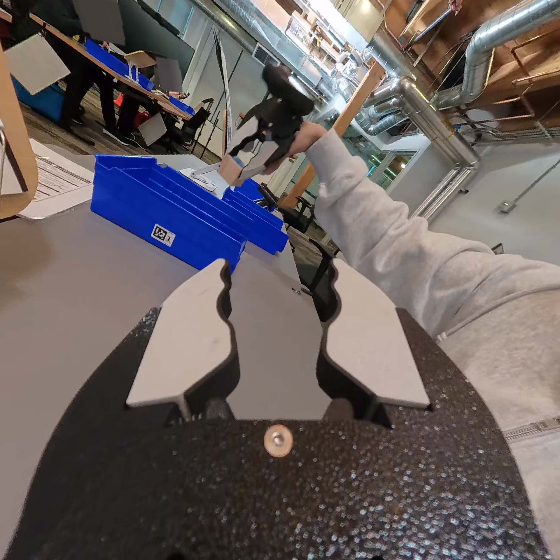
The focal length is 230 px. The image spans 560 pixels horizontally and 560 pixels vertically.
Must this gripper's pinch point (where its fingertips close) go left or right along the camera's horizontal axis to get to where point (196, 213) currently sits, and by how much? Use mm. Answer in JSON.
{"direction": "left", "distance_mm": 220}

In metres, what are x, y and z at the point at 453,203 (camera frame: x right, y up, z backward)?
(2.543, 1.115, -3.434)

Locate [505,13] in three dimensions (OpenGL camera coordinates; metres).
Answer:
(1.703, 2.009, -1.774)

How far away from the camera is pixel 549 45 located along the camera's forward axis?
2157mm

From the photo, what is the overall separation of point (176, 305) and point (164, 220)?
407 mm

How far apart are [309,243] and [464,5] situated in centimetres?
350.6

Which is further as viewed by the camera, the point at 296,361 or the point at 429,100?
the point at 429,100

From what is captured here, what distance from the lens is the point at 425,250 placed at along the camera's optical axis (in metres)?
0.41

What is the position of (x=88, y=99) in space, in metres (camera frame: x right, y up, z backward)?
(-3.016, 2.841, -3.695)

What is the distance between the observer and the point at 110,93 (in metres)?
2.73

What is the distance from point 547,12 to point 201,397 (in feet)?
9.45

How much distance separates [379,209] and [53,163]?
672mm

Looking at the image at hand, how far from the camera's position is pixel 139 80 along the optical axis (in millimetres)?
2808

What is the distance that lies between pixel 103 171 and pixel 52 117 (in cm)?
324.0

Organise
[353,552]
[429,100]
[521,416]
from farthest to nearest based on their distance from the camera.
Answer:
[429,100] > [521,416] > [353,552]

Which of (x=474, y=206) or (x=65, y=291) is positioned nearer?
(x=65, y=291)

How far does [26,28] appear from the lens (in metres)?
2.21

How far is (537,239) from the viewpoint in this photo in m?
2.36

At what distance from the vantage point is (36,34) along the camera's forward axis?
206.6 cm

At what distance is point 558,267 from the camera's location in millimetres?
335

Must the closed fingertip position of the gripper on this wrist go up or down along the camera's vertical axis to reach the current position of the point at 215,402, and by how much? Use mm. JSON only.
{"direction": "down", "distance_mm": 42}

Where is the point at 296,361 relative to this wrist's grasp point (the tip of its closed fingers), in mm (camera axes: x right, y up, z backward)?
(31, -164, -297)

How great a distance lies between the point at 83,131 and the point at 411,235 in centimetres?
373.3

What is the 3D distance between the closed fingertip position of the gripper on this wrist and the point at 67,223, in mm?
423

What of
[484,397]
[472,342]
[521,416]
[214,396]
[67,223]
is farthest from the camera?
[67,223]

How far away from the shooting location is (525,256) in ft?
7.83

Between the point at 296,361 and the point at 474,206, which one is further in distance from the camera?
the point at 474,206
